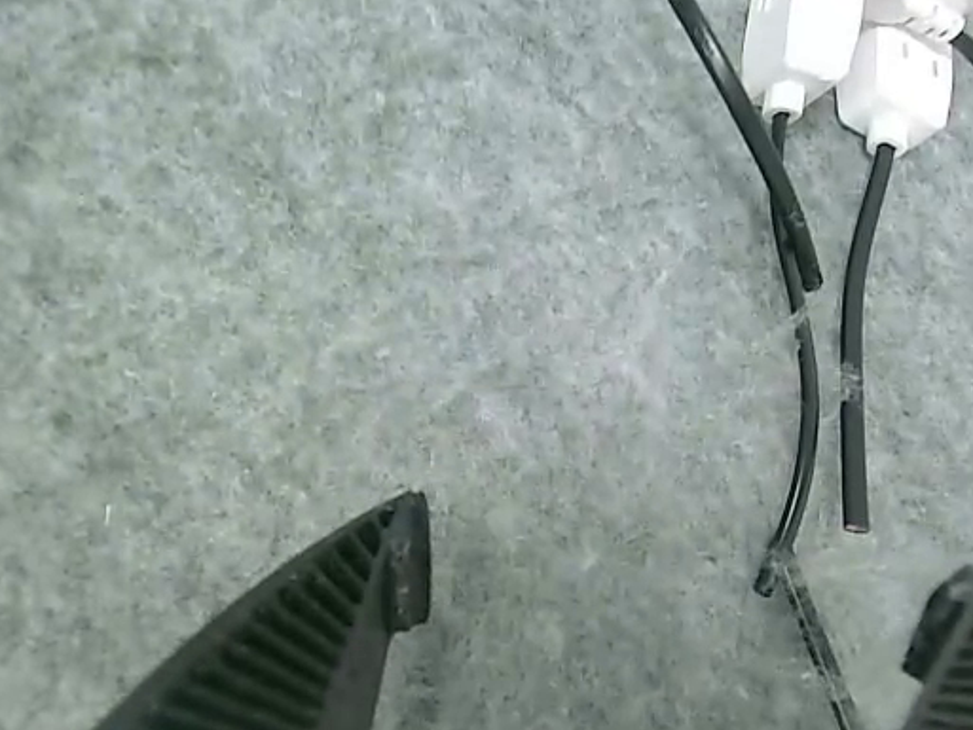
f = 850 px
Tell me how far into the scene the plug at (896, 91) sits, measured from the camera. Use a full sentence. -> The plug at (896, 91) is at a depth of 23.4 cm.
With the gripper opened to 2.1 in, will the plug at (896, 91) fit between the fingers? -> yes
